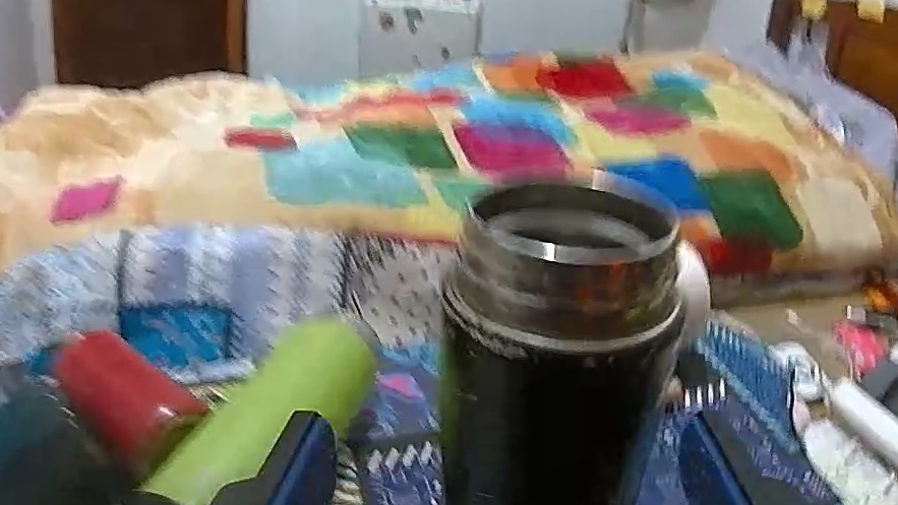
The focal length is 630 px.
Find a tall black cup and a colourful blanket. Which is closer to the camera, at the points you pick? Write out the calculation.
Tall black cup: pixel (562, 309), depth ≈ 13.4 cm
Colourful blanket: pixel (394, 158), depth ≈ 76.9 cm
Depths: 13.4 < 76.9
Closer to the camera: tall black cup
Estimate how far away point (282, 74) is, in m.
2.033
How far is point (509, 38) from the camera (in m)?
2.228
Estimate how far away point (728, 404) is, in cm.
40.9
